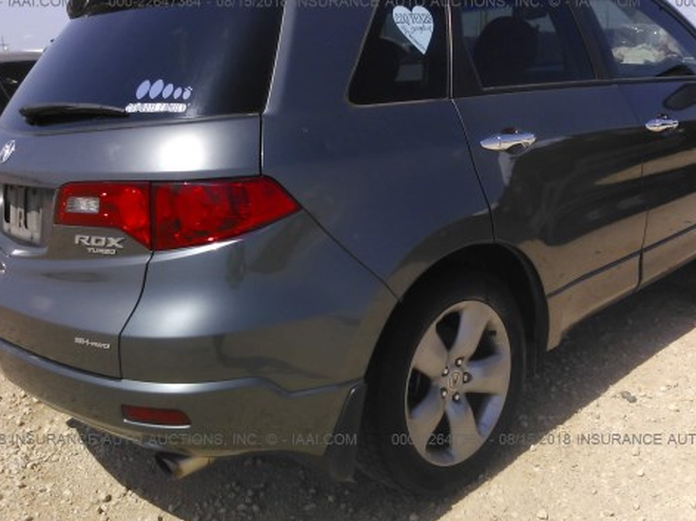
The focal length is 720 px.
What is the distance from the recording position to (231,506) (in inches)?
101

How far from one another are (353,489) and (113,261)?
4.16ft

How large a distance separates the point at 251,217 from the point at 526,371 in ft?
4.58

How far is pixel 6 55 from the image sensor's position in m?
5.14

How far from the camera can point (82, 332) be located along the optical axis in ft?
6.50

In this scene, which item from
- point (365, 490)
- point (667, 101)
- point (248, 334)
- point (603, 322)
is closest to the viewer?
point (248, 334)

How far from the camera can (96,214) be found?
1957 millimetres

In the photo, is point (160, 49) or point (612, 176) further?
point (612, 176)

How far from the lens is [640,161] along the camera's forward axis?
120 inches

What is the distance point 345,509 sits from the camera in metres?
2.54

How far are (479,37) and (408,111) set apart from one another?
0.54m

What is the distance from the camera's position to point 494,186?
235 cm

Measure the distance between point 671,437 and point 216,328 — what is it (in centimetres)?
195

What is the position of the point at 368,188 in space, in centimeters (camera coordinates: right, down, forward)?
(6, -20, 202)

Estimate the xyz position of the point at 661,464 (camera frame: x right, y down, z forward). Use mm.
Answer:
(1173, 764, 2654)

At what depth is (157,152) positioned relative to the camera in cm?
187

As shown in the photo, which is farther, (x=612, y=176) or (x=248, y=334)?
(x=612, y=176)

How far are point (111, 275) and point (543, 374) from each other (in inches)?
85.0

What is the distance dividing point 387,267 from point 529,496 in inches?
42.5

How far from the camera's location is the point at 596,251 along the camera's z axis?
2869mm

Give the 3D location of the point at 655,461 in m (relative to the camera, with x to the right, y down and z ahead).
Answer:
(1.16, 0.76, 2.67)

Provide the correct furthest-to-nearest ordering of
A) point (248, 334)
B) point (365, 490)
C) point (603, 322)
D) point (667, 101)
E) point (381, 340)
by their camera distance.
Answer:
point (603, 322) → point (667, 101) → point (365, 490) → point (381, 340) → point (248, 334)

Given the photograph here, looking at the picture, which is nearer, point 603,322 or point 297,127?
point 297,127
